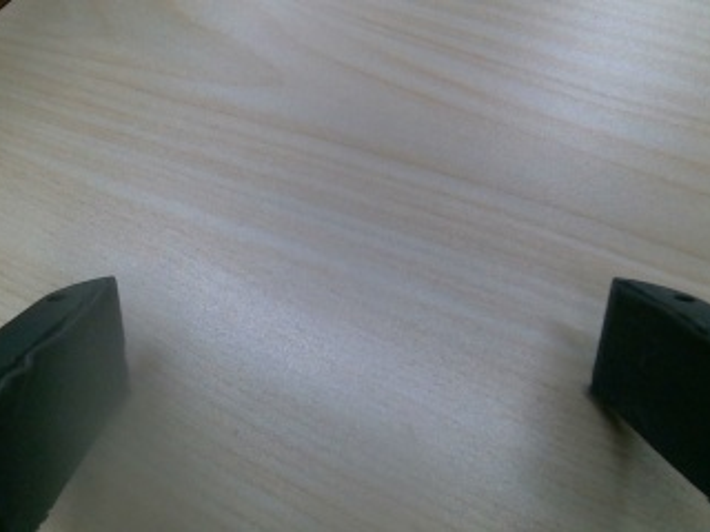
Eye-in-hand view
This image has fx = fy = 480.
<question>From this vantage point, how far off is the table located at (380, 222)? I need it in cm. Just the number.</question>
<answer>11.5</answer>
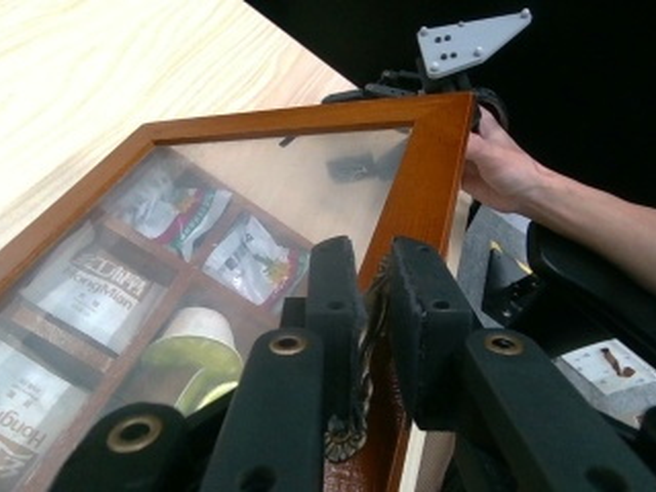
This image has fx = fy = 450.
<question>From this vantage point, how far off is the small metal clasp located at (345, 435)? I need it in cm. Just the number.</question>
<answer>8.8</answer>
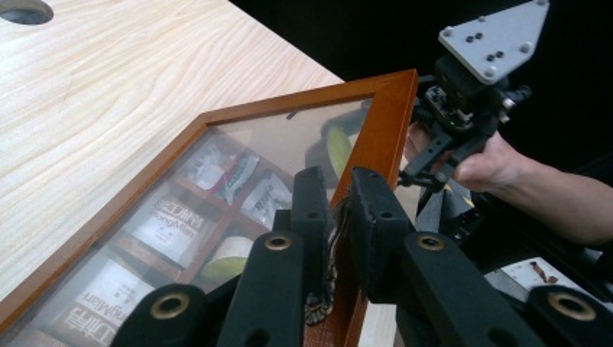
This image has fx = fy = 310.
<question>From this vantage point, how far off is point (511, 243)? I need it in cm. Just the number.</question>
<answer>44.8</answer>
